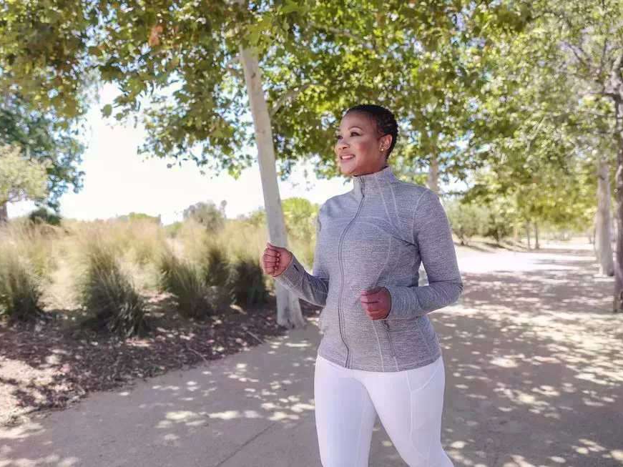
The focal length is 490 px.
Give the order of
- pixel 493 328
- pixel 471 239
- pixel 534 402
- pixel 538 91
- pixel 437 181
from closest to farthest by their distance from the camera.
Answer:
pixel 534 402 < pixel 493 328 < pixel 538 91 < pixel 437 181 < pixel 471 239

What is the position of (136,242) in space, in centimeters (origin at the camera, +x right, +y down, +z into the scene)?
(-373, 20, 1032)

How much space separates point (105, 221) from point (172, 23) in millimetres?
6261

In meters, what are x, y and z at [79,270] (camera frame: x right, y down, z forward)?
(-3.71, 0.59, 7.69)

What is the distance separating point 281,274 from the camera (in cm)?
206

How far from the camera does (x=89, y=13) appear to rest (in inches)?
243

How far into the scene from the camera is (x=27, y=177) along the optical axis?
18.8 meters

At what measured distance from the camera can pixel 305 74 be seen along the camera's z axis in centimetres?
1023

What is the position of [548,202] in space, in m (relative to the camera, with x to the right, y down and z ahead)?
(13.75, -1.78, 28.59)

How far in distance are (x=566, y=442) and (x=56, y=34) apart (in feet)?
22.8

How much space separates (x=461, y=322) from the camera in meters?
9.05

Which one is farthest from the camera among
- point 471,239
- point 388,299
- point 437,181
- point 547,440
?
point 471,239

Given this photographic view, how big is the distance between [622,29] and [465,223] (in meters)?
37.8

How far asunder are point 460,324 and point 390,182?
24.6 feet

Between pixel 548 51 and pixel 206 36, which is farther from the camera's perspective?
pixel 548 51

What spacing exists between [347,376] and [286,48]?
4.94 meters

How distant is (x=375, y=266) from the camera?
1.94m

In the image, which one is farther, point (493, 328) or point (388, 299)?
point (493, 328)

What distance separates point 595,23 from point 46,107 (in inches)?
361

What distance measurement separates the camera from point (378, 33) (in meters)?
10.1

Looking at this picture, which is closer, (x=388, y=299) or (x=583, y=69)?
(x=388, y=299)

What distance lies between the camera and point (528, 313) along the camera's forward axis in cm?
987

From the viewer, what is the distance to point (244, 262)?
32.0ft
